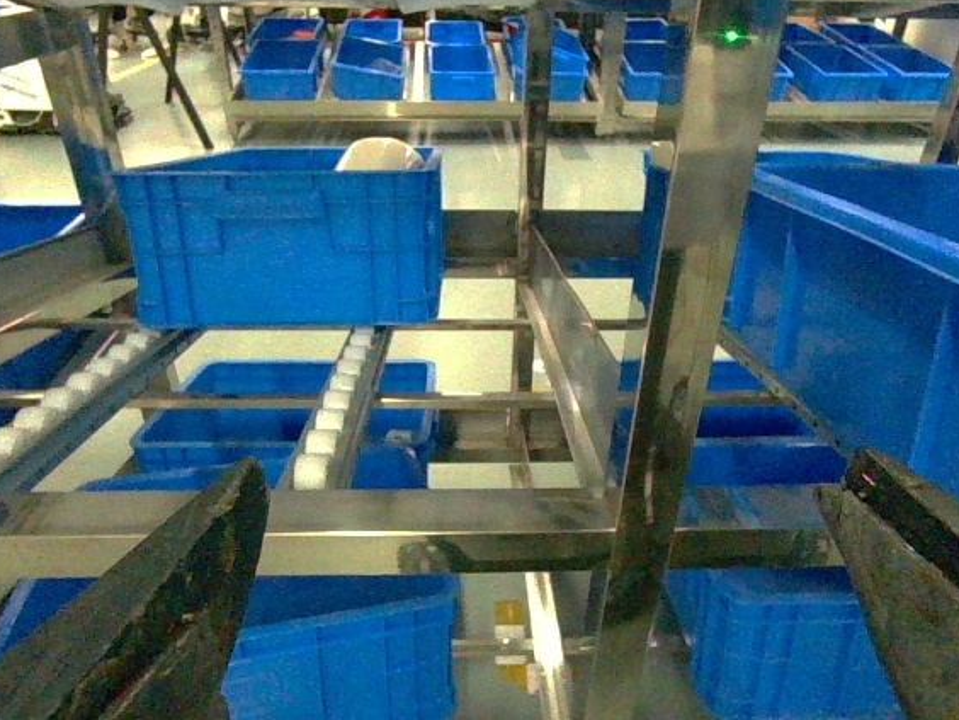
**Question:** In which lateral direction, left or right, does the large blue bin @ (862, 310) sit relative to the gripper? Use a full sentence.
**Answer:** In the photo, the large blue bin @ (862, 310) is found to the right of the gripper.

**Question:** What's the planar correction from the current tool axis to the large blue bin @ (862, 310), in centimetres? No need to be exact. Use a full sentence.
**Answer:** Aligning the claw with the large blue bin @ (862, 310) in gripper coordinates takes 24 centimeters right and 16 centimeters down.

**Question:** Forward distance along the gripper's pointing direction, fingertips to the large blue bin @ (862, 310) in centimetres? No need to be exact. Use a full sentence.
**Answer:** Along the gripper's pointing direction, the large blue bin @ (862, 310) lies ahead of the fingertips by 33 centimeters.

